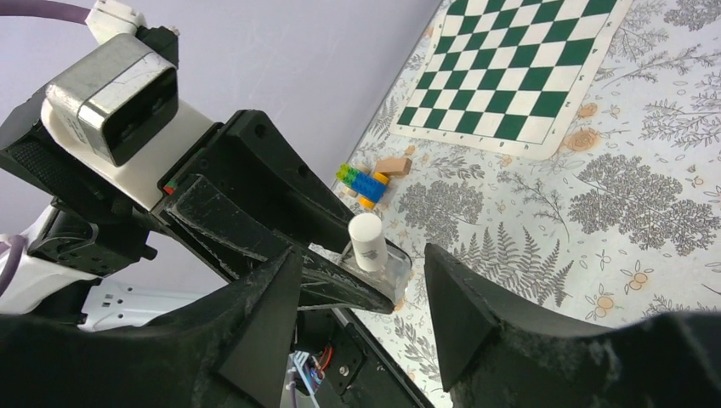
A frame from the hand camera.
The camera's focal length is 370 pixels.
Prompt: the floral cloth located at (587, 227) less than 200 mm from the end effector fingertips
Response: no

